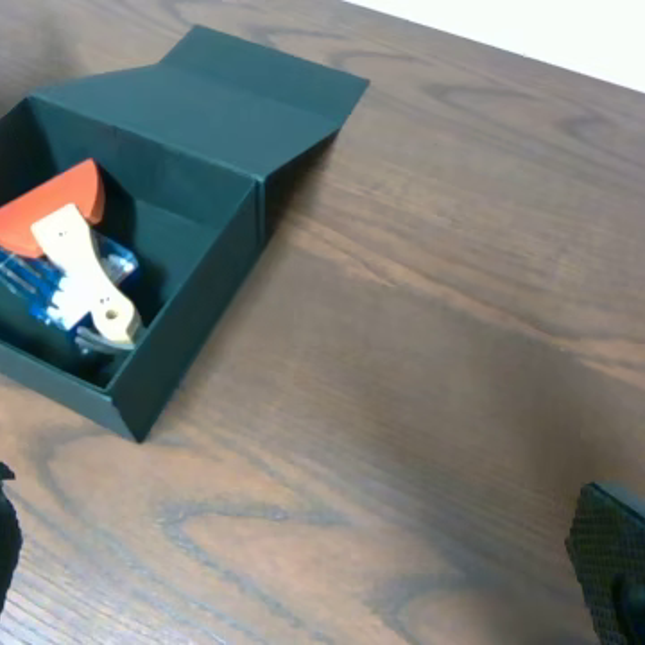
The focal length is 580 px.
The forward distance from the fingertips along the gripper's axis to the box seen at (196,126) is 40.5 centimeters.
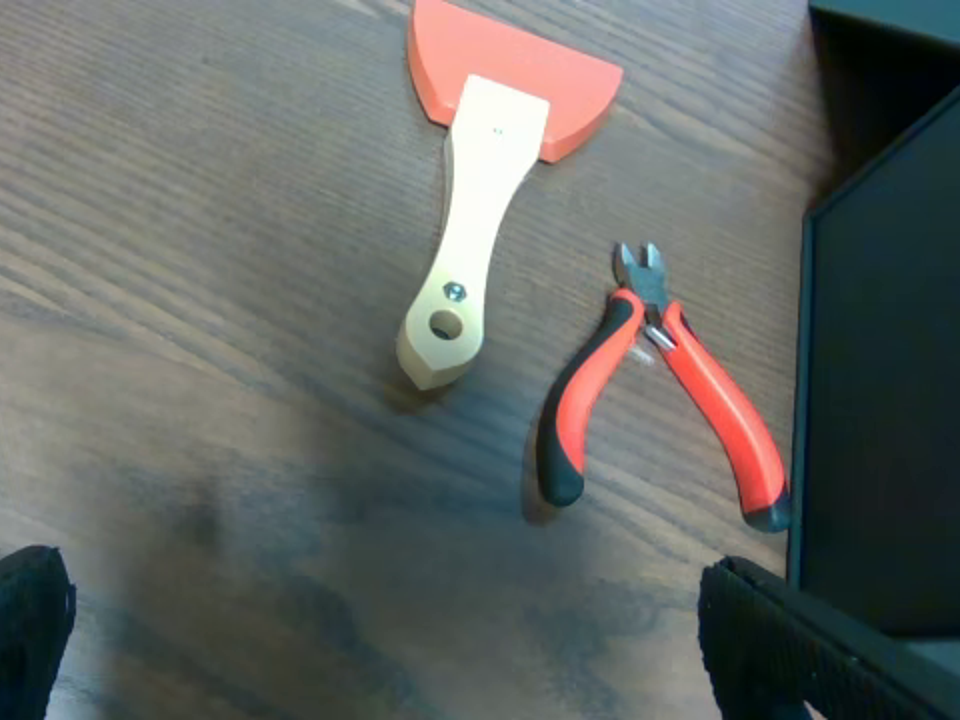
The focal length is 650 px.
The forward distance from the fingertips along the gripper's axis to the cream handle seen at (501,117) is 18.7 centimeters.
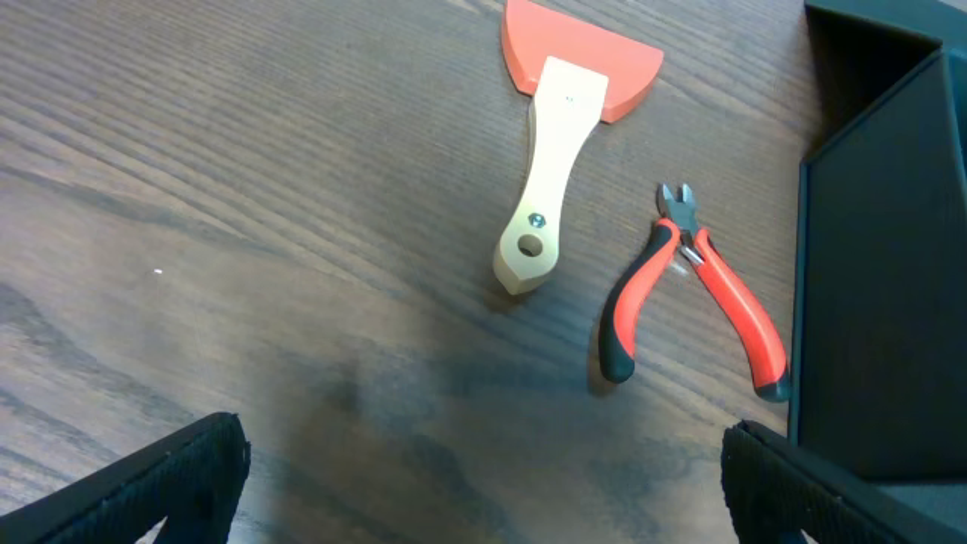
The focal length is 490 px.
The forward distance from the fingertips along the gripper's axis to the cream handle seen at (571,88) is 18.7 centimeters.
